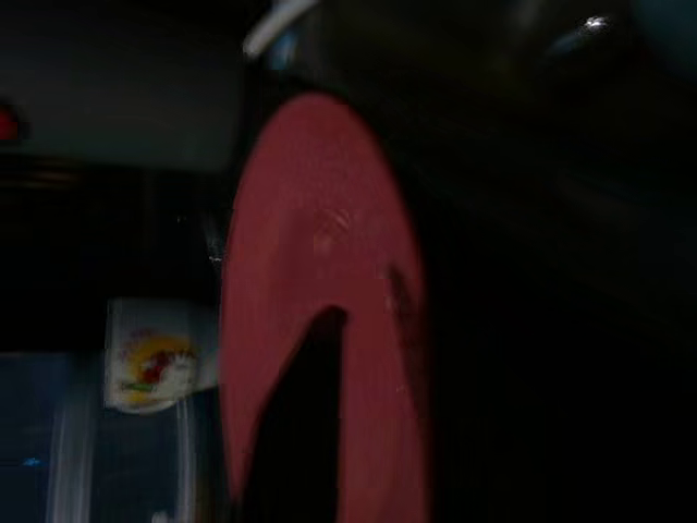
Give me the depth of the spot at column 428, row 401. (in cm) Tell me briefly. -> Around 7.9 centimetres.
Is the spot at column 315, row 228 further back in the scene than the spot at column 569, row 22? Write 1 for yes and 0 for no. -> 0
Which has the larger distance to the camera, the spot at column 180, row 309 or the spot at column 16, row 83? Answer in a sentence. -> The spot at column 180, row 309 lies farther out.
closer to camera: the spot at column 274, row 187 or the spot at column 327, row 186? Answer in a sentence. -> The spot at column 327, row 186 is closer to the camera.
